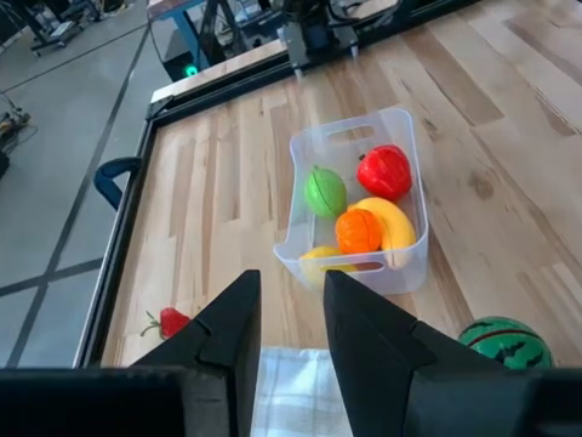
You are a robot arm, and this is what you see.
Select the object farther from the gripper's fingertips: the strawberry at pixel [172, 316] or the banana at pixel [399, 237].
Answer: The strawberry.
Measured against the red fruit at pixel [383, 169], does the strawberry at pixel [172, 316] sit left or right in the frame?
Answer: Left.
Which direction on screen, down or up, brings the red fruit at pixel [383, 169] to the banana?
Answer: Down.
